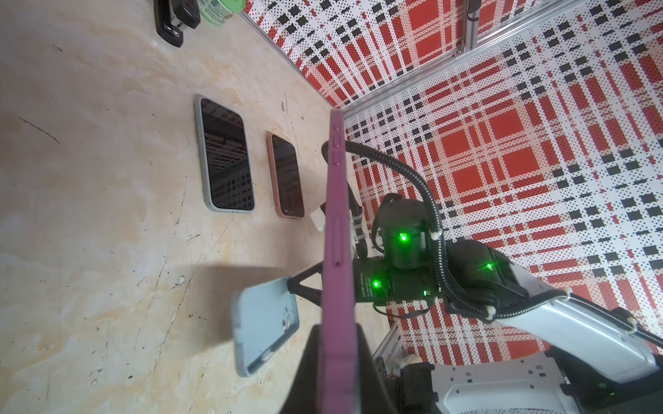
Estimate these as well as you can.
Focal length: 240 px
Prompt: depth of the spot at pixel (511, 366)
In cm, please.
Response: 38 cm

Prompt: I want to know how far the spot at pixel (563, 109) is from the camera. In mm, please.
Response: 625 mm

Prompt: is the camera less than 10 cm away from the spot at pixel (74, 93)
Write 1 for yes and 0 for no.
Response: 0

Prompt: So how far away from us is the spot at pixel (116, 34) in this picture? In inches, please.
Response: 10 in

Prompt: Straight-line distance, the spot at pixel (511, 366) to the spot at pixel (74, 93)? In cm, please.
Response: 64 cm

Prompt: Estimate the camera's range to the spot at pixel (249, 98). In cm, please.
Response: 42 cm

